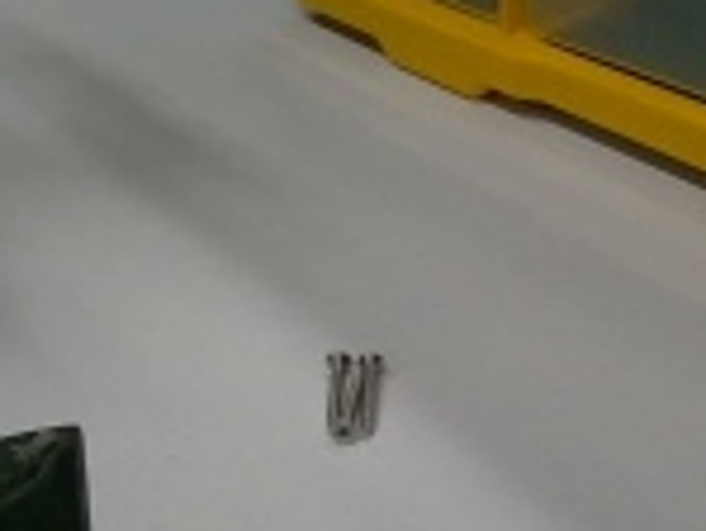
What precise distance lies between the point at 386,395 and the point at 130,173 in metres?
0.16

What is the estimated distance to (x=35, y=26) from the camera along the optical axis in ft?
1.66

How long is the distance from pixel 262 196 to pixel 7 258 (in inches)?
3.17

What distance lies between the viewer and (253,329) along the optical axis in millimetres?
286

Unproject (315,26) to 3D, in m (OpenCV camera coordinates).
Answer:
(-0.014, -0.102, 0.464)

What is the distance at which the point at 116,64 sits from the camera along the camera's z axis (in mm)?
455

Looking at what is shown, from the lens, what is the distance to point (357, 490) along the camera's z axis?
229 millimetres

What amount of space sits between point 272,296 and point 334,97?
0.418 feet

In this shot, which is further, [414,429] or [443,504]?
[414,429]

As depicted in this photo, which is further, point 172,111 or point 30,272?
point 172,111

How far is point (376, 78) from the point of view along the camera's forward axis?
41.1cm

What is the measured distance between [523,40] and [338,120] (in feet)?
0.24

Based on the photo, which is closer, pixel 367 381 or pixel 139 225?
pixel 367 381

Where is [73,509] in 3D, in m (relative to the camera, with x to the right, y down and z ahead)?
(-0.021, 0.019, 0.081)

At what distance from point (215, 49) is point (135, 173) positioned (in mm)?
103

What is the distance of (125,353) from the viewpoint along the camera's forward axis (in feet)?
0.94

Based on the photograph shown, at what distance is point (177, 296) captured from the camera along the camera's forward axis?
0.31m

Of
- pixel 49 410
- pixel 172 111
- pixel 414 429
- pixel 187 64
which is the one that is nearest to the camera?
pixel 414 429

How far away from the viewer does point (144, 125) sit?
403mm

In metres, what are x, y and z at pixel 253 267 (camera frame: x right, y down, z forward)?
(-0.028, 0.001, 0.312)

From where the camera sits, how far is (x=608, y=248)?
29.4 centimetres

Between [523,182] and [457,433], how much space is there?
4.58 inches

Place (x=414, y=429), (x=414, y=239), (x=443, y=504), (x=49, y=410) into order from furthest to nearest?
(x=414, y=239) → (x=49, y=410) → (x=414, y=429) → (x=443, y=504)
